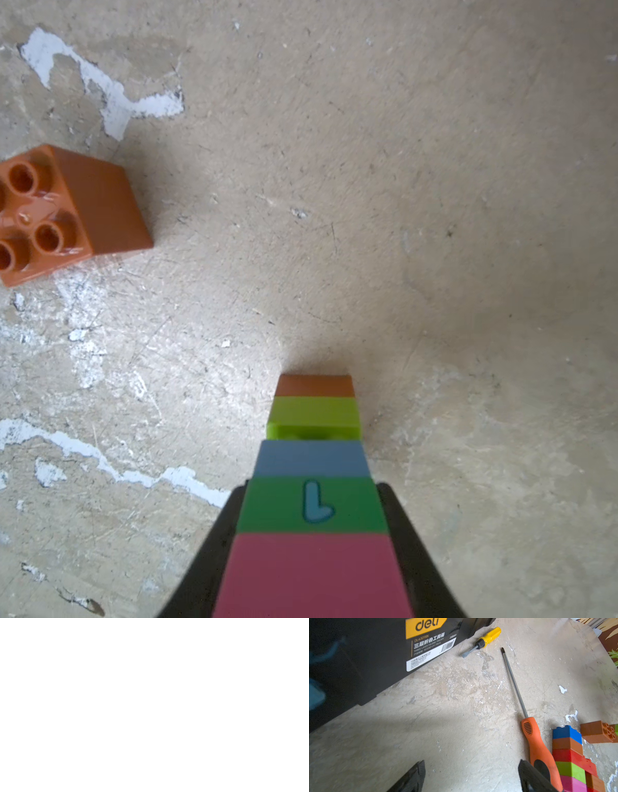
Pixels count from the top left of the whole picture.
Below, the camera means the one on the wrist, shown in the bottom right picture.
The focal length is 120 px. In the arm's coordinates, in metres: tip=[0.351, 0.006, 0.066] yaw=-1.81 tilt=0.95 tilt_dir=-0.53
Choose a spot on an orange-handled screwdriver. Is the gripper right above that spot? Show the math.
Orange-handled screwdriver: pixel (540, 752)
Going straight down, the gripper lands at: (456, 764)
Error right in the image ≈ 0.119 m
Error up in the image ≈ 0.013 m
Image right, in the arm's axes = (cos(yaw), sin(yaw)) = (cos(-1.81), sin(-1.81)) = (-0.237, -0.972)
Image up, in the arm's axes = (-sin(yaw), cos(yaw)) = (0.972, -0.237)
Move = error right × image right + error up × image up = 0.119 × (-0.237, -0.972) + 0.013 × (0.972, -0.237) = (-0.016, -0.119) m
New position = tip + move = (0.351, 0.006) + (-0.016, -0.119) = (0.335, -0.113) m
Distance to move = √((-0.016)² + (-0.119)²) = 0.120 m
Lined up (within 0.02 m)? 0.120 ≥ 0.02, so no
